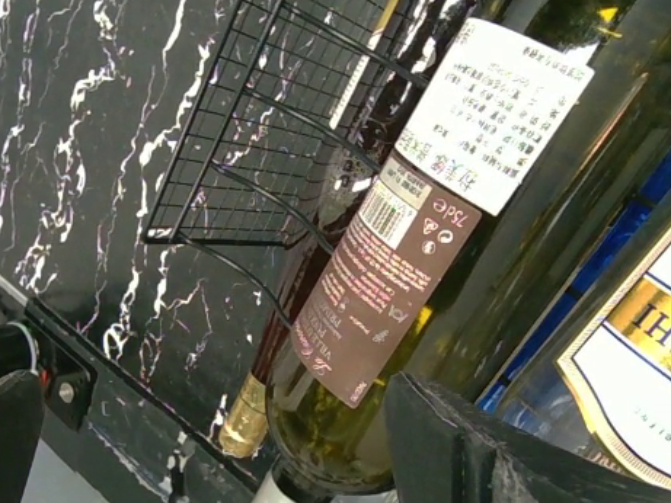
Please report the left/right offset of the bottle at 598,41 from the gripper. 0.104 m to the right.
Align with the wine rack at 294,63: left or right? Right.
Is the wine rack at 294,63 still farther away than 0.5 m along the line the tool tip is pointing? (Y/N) N.
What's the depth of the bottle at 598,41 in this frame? 0.170 m.
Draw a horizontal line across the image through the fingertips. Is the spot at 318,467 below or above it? Below.
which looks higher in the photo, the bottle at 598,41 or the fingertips The bottle at 598,41.
